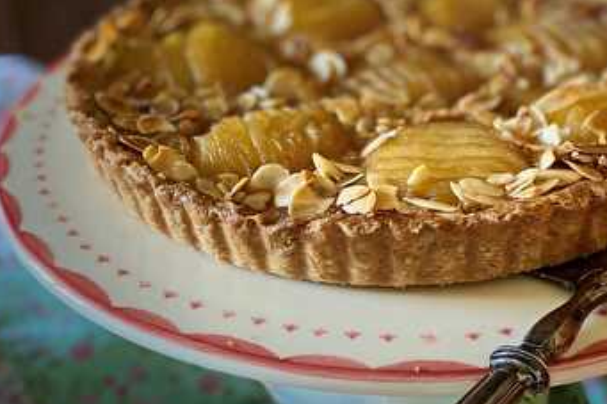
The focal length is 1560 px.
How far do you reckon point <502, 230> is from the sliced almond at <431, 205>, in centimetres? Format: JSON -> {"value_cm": 2.7}
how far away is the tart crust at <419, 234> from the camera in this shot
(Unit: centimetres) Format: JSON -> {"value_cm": 53.9}
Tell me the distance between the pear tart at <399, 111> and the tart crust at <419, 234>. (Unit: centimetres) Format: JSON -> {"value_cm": 10.8}
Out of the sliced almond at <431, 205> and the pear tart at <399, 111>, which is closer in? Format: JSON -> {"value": "sliced almond"}
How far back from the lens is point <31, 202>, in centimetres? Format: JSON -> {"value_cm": 60.7}
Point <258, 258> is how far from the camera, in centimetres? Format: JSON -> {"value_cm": 56.0}
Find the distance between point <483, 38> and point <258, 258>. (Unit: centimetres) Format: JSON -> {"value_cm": 20.4}
